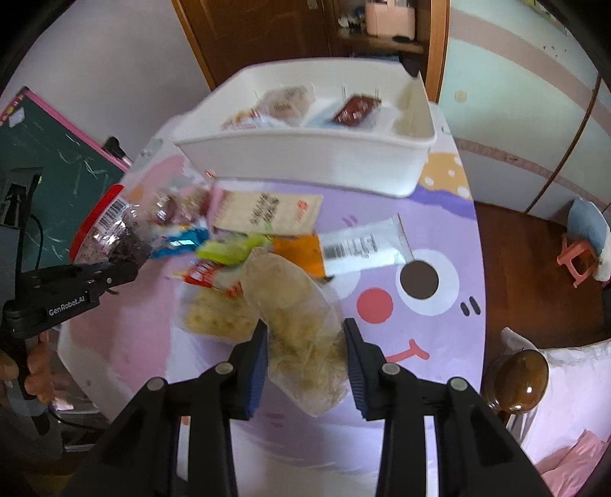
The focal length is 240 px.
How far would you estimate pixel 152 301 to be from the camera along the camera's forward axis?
0.776ft

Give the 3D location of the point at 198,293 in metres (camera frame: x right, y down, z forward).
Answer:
(-0.098, 0.027, 0.196)

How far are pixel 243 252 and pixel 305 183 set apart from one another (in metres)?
0.126

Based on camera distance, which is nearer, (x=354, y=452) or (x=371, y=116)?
(x=354, y=452)

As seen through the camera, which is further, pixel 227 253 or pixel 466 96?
pixel 466 96

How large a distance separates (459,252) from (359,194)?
12.8 cm

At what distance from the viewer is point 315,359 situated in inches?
4.06

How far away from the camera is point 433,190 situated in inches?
9.42

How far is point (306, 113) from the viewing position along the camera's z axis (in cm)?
33.0

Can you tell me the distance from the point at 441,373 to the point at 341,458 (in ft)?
0.373

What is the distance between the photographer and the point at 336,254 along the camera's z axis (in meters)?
0.205

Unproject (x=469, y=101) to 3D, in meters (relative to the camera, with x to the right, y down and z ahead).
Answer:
(0.567, -0.562, 0.513)

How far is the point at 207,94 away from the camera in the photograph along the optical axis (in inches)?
46.24

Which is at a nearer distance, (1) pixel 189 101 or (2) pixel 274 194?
(2) pixel 274 194

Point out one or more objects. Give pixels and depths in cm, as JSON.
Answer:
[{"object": "tan cracker pack", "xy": [267, 214], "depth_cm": 24.1}, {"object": "green pouch", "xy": [229, 249], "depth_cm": 18.7}, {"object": "table", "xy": [439, 237], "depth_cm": 21.4}, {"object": "bin", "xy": [306, 161], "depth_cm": 22.7}]

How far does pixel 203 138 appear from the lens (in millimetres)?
218

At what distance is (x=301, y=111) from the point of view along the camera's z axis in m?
0.308

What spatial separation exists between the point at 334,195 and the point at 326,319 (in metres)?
0.180
